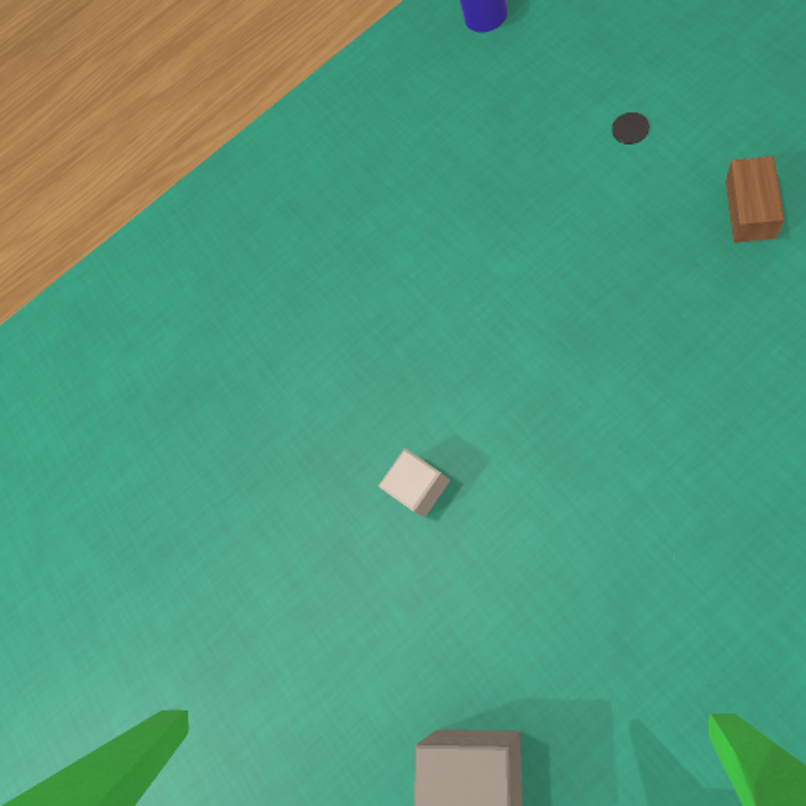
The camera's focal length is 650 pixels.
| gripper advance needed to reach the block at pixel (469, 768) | 163 mm |
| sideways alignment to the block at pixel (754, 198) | right 156 mm |
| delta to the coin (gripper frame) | right 95 mm / up 208 mm / forward 331 mm |
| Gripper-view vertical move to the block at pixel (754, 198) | up |
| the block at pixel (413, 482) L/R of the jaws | left |
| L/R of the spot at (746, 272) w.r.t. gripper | right |
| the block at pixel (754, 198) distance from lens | 371 mm |
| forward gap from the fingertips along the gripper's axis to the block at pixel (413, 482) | 236 mm |
